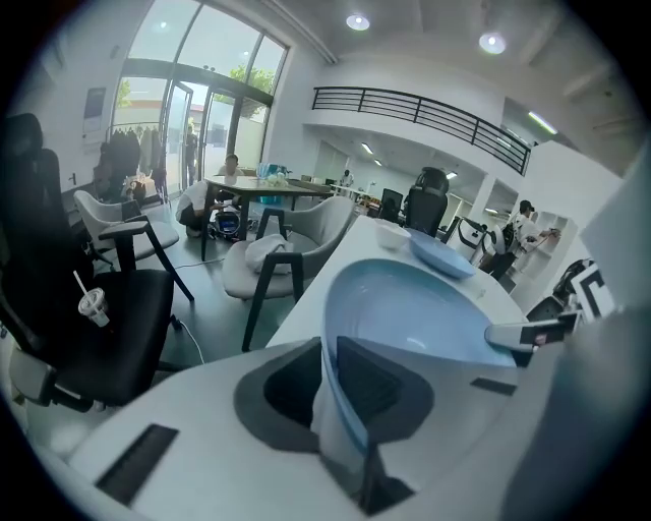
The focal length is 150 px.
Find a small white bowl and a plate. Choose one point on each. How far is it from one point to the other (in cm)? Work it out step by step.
Small white bowl: pixel (392, 237), depth ≈ 31.4 cm
Plate: pixel (432, 257), depth ≈ 31.1 cm
Difference across the image ≈ 11.2 cm
Depth difference = 31.4 - 31.1 = 0.3 cm
Distance = √(difference across the image² + depth difference²) = √(11.2² + 0.3²) = 11.2 cm
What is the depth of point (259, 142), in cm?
329.2
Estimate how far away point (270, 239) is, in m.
0.659
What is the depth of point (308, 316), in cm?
14.6
